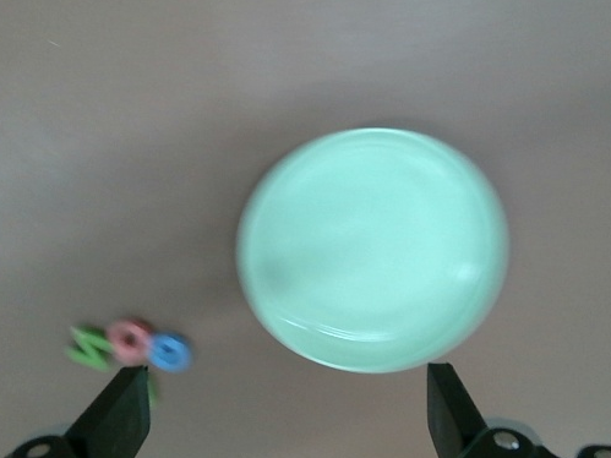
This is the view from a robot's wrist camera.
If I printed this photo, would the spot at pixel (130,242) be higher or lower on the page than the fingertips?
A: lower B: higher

B: higher

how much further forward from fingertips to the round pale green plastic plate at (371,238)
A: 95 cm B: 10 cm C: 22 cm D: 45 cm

C: 22 cm

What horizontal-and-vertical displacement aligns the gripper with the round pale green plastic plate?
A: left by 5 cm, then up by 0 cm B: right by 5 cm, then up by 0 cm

B: right by 5 cm, then up by 0 cm

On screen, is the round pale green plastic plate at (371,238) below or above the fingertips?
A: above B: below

A: above

